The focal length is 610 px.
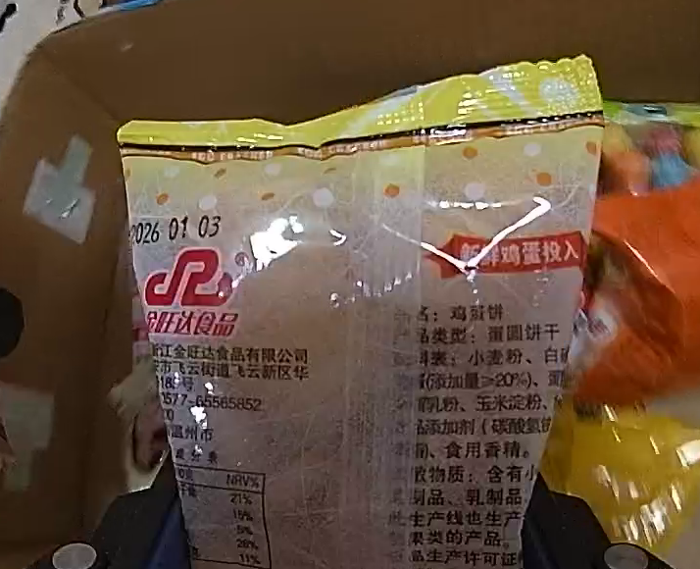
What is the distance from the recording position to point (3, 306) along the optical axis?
137 mm

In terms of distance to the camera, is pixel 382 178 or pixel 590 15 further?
pixel 590 15

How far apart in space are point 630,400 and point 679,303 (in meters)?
0.044

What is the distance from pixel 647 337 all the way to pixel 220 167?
14.8cm

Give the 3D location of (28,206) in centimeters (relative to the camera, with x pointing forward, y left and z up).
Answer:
(25.0, 14.7, 3.5)

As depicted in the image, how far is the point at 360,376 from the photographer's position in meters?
0.087

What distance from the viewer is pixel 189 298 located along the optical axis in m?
0.090

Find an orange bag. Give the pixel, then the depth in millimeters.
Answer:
(687, 276), 164 millimeters

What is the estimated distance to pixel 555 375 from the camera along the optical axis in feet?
0.271

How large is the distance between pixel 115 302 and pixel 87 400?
53mm

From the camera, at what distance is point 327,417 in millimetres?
89

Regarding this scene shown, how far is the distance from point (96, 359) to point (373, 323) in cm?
24.3

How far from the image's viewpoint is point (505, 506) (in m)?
0.088

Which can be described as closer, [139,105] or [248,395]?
[248,395]

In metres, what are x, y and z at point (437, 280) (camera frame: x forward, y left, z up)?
(0.083, -0.012, 0.001)

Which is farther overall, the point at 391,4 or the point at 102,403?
the point at 102,403

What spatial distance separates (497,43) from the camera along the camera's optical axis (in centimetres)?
23.1

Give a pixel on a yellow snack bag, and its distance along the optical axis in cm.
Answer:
(352,343), 8.7 cm

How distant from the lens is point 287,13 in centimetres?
22.9
